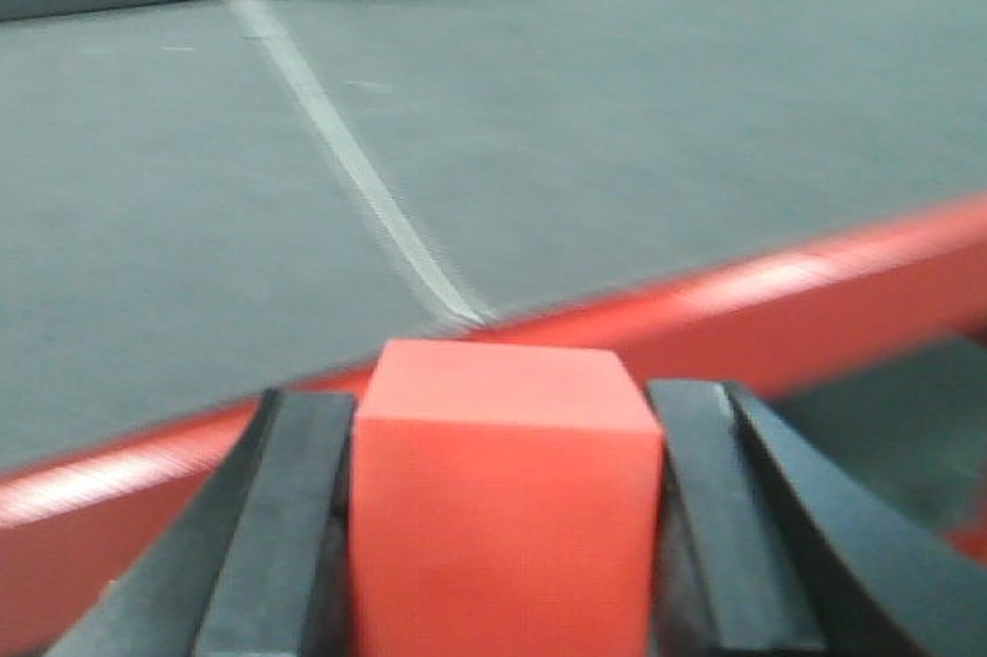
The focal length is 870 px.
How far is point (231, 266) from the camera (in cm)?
63.1
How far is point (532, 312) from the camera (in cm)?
57.8
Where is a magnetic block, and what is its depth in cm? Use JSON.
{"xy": [507, 461], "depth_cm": 9.2}
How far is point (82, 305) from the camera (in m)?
0.593
